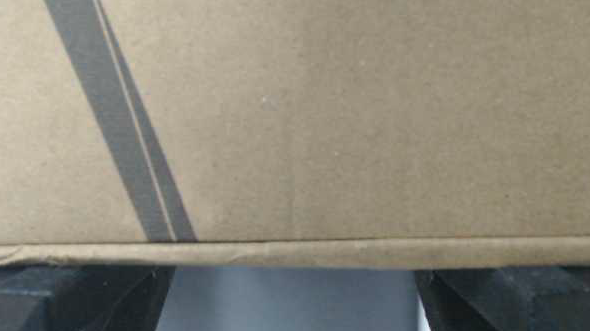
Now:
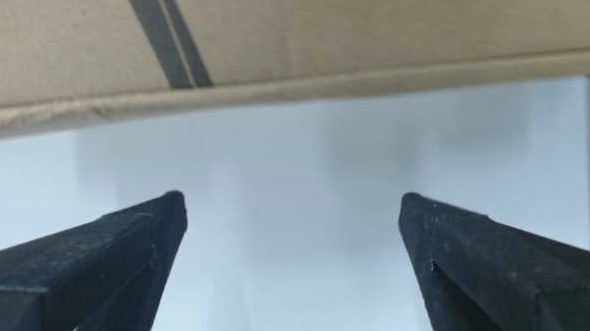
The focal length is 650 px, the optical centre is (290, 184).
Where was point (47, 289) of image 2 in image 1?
on the gripper
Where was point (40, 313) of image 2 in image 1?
on the gripper
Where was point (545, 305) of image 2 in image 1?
on the gripper
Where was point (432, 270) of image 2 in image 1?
on the gripper
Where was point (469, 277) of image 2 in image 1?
on the gripper
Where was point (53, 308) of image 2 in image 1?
on the gripper
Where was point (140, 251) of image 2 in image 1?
on the gripper
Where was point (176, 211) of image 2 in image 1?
on the gripper
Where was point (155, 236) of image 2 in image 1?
on the gripper
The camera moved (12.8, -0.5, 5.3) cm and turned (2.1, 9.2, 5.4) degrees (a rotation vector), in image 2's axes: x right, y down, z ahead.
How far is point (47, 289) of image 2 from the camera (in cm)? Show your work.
Same point in image 1: it moves with the camera, so can't triangulate
Depth ≈ 8.9 cm
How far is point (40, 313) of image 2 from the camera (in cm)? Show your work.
Same point in image 1: it moves with the camera, so can't triangulate
Depth ≈ 8.5 cm
